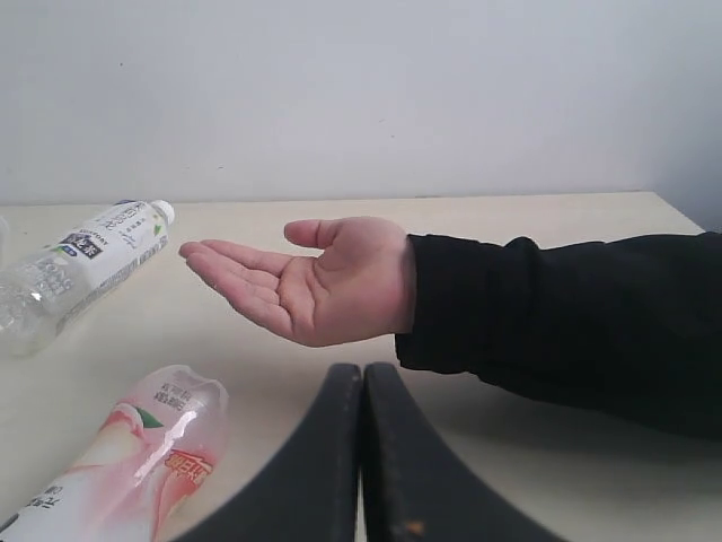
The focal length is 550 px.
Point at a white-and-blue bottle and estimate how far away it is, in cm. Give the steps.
Position in the image: (85, 265)
Opposite edges: (54, 244), (99, 297)
Size in pixels = √((99 − 54)² + (297 − 244)²) = 70 px
Actual size ≈ 5.6 cm
Depth = focal length × actual size ÷ size in pixels = 550 × 5.6 ÷ 70 = 44.0 cm
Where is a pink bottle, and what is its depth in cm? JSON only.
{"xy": [130, 457], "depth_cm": 26.4}
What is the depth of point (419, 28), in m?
0.576
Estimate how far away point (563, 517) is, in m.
0.316
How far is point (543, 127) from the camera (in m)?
0.643
